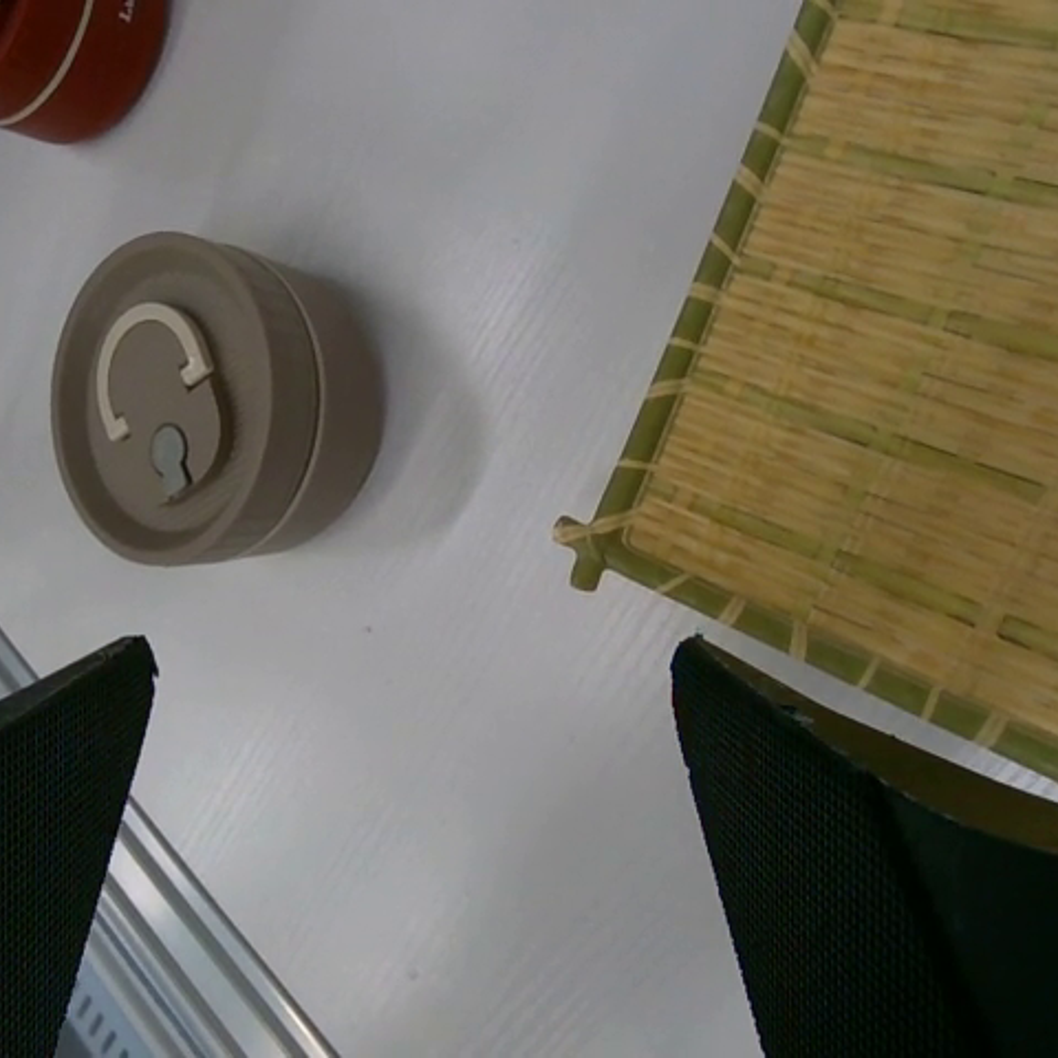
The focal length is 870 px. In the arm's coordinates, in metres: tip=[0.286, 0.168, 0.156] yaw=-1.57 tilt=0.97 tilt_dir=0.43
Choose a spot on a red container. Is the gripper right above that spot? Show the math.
Red container: pixel (54, 71)
Where the gripper would land: (647, 593)
Offset right in the picture ≈ -0.232 m
Offset up in the picture ≈ 0.203 m
Picture right, in the arm's axes = (cos(yaw), sin(yaw)) = (cos(-1.57), sin(-1.57)) = (0.001, -1.000)
Picture up, in the arm's axes = (-sin(yaw), cos(yaw)) = (1.000, 0.001)
Move = offset right · picture right + offset up · picture up = -0.232 · (0.001, -1.000) + 0.203 · (1.000, 0.001) = (0.203, 0.232) m
Target = tip + move = (0.286, 0.168) + (0.203, 0.232) = (0.489, 0.400) m
Distance to move = √(0.203² + 0.232²) = 0.308 m
Lined up (within 0.02 m)? 0.308 ≥ 0.02, so no
